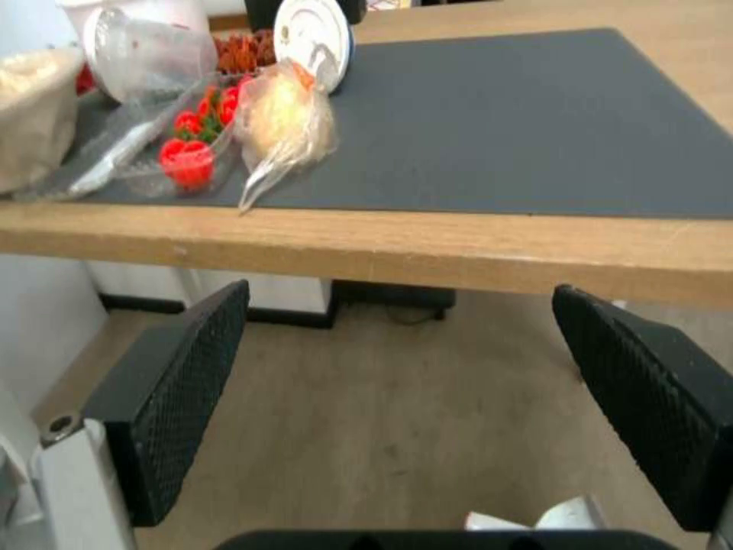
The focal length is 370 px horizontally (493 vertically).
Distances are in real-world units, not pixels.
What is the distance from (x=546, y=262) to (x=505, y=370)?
0.918m

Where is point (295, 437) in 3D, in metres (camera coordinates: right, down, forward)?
(-0.186, 0.315, 0.977)

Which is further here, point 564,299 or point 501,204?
point 501,204

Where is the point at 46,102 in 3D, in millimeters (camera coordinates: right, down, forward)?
(-282, -117, 325)

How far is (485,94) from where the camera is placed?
370 mm

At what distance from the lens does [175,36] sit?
18.00 inches

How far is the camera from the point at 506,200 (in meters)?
0.241

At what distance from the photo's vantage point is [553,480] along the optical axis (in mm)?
839

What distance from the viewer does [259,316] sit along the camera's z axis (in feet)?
4.102

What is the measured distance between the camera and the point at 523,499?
0.819m

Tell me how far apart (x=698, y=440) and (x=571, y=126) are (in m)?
0.277

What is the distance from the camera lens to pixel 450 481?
865 millimetres

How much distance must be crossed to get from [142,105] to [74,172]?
0.405 ft

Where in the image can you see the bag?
[569, 512]

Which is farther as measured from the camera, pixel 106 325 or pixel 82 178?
pixel 106 325

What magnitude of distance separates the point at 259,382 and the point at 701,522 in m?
1.113

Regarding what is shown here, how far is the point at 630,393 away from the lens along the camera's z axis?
8.7cm

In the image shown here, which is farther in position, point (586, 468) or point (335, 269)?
point (586, 468)
